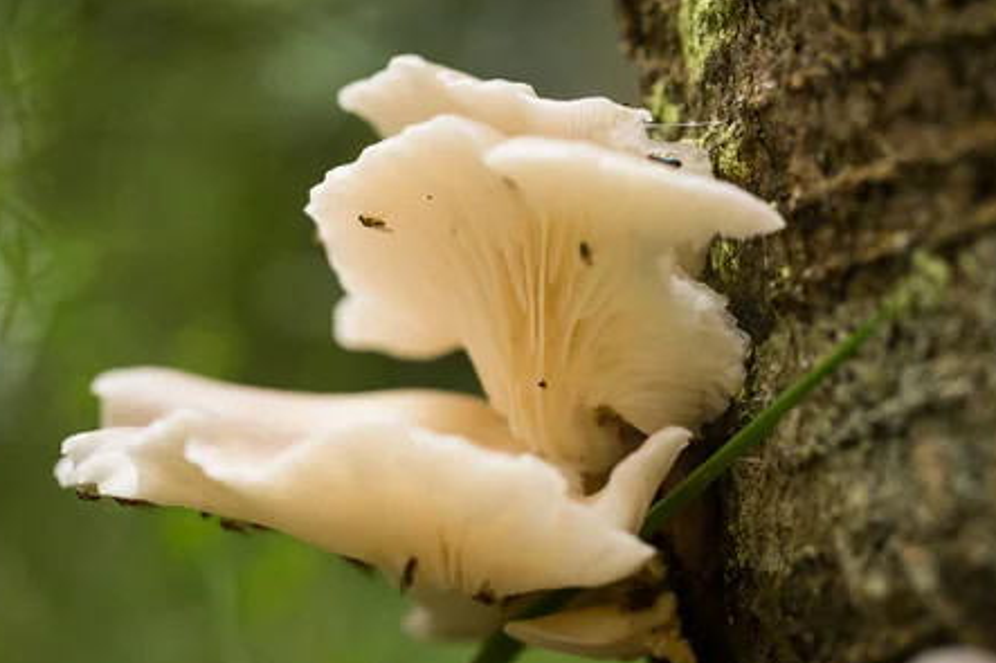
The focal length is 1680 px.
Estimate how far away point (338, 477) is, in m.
0.212
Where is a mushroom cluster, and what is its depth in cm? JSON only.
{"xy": [536, 340], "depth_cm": 24.4}
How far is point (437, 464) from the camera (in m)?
0.205
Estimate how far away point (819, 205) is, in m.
0.221
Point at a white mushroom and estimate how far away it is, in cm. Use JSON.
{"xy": [363, 482], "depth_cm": 21.2}
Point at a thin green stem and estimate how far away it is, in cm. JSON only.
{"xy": [758, 428], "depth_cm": 20.7}
